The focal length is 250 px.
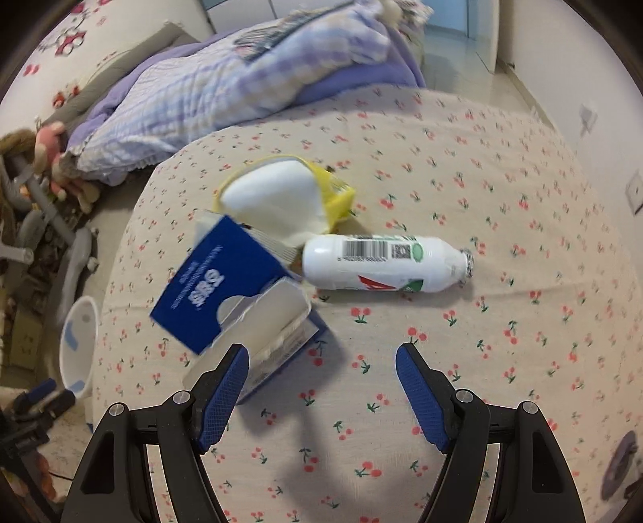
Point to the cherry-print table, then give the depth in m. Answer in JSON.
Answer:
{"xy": [502, 209], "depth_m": 0.189}

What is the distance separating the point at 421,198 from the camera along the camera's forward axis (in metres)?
0.209

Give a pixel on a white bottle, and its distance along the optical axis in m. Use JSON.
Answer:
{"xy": [382, 264], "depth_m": 0.153}

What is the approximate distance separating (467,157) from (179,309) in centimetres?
31.2

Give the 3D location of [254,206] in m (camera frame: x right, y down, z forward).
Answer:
(-0.049, -0.055, 0.166)

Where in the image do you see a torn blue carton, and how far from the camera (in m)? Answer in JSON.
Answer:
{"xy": [225, 281], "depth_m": 0.146}

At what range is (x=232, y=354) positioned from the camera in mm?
100

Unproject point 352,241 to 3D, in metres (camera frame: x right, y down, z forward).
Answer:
(0.019, -0.028, 0.160)

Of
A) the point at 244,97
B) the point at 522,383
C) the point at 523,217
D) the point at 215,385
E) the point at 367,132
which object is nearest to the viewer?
the point at 215,385

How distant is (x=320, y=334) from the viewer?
0.577ft

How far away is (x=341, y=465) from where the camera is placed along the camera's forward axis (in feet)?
0.445

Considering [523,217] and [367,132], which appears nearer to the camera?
[523,217]

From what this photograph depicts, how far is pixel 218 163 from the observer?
29.5cm

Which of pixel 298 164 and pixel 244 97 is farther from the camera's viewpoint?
pixel 244 97

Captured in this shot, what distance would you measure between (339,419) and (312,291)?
0.097 m

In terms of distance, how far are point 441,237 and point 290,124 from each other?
0.840 ft

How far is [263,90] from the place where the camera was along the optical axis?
0.264 meters

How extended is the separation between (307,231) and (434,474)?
199 mm

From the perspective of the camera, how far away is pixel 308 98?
0.300 meters

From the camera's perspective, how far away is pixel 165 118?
401 millimetres
